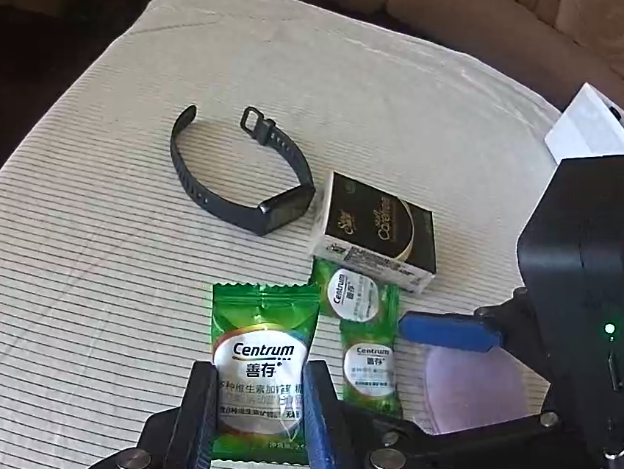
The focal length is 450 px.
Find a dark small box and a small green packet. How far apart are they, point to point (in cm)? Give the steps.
Dark small box: pixel (367, 227), depth ≈ 25.1 cm
Small green packet: pixel (261, 328), depth ≈ 12.9 cm
Offset across the image ≈ 7.1 cm
Depth offset = 25.1 − 12.9 = 12.2 cm
Straight-line distance = √(offset across the image² + depth offset²) = √(7.1² + 12.2²) = 14.1 cm
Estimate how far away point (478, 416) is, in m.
0.209
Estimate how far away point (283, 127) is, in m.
0.332
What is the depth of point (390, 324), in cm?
24.1
